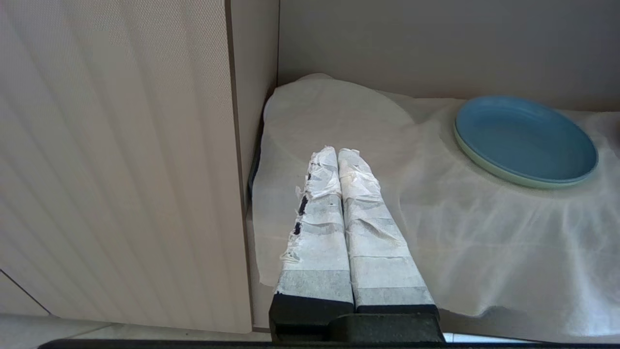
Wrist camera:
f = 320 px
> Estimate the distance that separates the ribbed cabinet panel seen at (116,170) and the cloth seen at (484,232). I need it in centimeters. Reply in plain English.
Roughly 45.4 cm in a straight line.
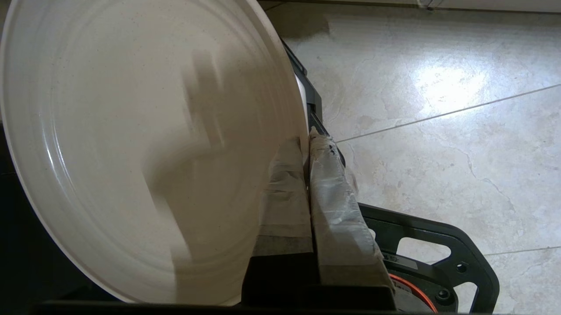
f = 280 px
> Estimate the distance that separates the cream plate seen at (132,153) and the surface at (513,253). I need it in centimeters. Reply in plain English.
Roughly 76.1 cm in a straight line.
